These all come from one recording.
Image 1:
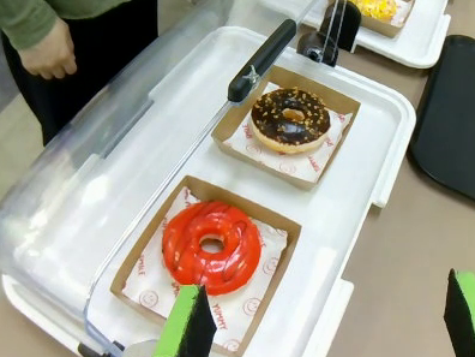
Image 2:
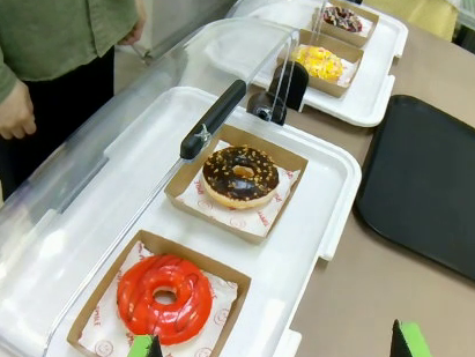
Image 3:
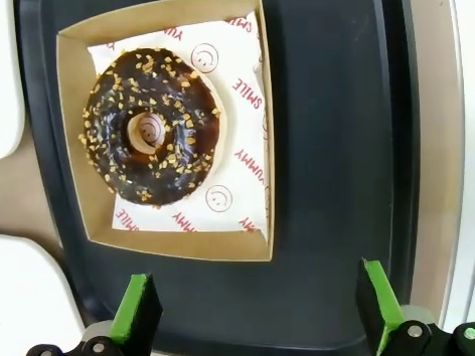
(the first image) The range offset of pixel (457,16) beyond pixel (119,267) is 29cm.
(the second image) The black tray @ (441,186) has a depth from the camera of 60cm.
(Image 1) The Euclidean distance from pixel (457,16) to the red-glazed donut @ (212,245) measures 64cm.
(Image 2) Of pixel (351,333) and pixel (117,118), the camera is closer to pixel (351,333).
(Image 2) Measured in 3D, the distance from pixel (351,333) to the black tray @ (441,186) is 30cm.
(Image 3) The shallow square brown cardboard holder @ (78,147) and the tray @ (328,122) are 16cm apart.
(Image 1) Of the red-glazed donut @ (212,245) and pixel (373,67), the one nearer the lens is the red-glazed donut @ (212,245).
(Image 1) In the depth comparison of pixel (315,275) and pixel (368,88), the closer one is pixel (315,275).
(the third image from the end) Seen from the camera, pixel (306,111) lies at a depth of 52cm.
